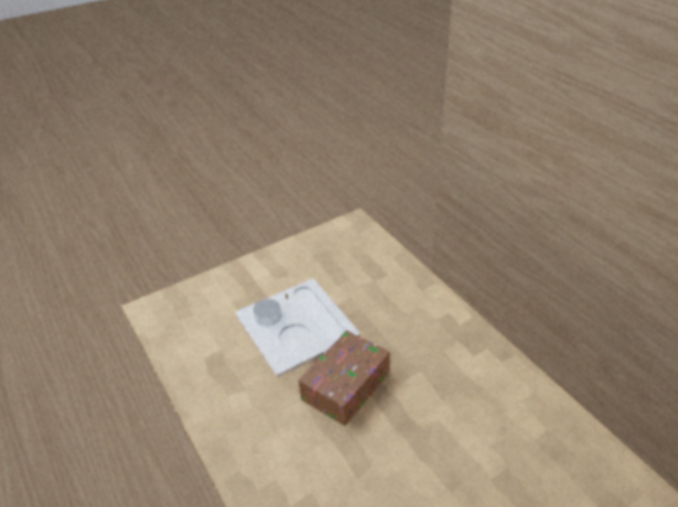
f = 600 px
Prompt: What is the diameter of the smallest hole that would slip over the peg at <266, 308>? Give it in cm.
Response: around 4.9 centimeters

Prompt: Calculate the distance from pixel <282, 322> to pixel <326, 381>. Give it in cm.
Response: around 18.8 centimeters

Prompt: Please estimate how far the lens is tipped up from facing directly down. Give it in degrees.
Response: around 49°

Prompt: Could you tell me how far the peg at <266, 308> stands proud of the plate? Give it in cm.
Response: around 1.9 centimeters

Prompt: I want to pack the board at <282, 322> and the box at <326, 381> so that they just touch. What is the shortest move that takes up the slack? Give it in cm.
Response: around 1.2 centimeters

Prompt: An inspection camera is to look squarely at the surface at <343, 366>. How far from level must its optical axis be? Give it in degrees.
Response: around 90°

